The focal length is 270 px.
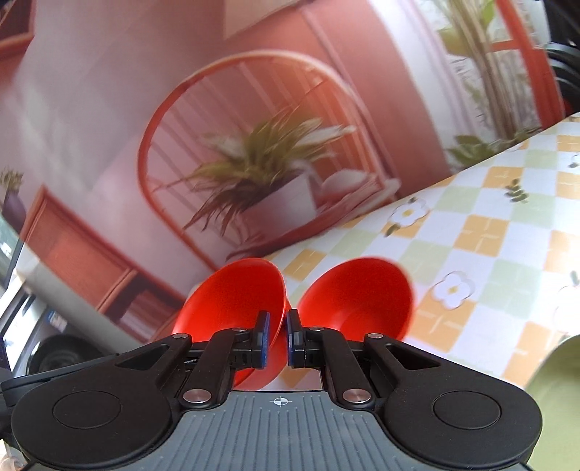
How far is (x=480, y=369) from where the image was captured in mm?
158

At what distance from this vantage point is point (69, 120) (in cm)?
32.9

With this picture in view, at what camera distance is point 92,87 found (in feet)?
1.00

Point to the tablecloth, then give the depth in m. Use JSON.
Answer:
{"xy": [489, 236], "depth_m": 0.228}

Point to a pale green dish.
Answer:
[551,399]

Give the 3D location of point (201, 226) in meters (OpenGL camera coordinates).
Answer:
(-0.148, 0.050, -0.515)

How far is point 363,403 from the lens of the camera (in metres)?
0.05

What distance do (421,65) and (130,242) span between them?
0.65 m

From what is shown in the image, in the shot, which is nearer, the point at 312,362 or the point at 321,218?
the point at 312,362

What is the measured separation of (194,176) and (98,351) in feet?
3.68

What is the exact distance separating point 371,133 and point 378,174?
0.08m

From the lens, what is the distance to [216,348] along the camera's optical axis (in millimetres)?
83

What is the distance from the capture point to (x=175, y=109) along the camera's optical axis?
359 millimetres

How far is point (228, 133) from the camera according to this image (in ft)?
1.31

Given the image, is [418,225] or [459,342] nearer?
[459,342]

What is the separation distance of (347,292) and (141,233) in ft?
1.39

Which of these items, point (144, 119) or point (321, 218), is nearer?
point (144, 119)

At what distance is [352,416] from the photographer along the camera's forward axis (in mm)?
49

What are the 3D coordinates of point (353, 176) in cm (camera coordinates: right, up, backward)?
(14.1, 13.9, -46.9)
